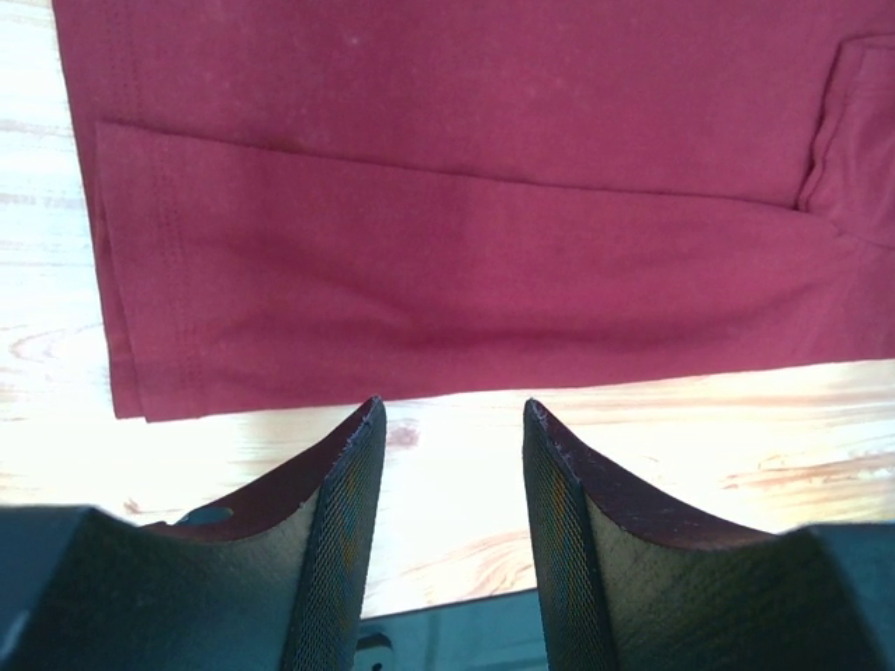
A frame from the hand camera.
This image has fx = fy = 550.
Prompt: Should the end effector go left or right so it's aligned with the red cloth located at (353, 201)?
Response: left

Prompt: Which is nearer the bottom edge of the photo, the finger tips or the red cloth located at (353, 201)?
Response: the finger tips

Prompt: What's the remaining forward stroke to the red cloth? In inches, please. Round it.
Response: 5in

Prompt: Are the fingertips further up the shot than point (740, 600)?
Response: yes

